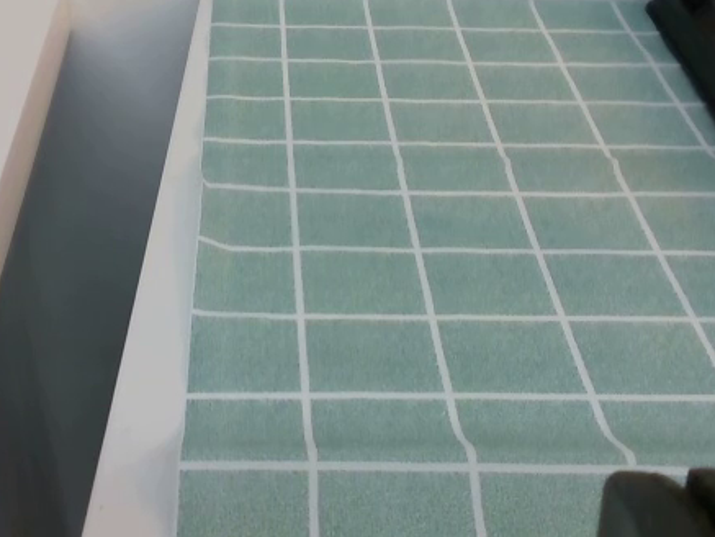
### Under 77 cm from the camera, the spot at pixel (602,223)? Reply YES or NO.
YES

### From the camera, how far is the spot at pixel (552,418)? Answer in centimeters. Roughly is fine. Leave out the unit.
34

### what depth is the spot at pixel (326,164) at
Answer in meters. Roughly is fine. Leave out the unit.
0.46

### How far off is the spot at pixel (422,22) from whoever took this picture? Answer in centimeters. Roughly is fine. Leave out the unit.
59

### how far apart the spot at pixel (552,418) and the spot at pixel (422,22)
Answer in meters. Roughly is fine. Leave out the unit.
0.31

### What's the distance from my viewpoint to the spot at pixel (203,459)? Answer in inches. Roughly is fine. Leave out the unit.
12

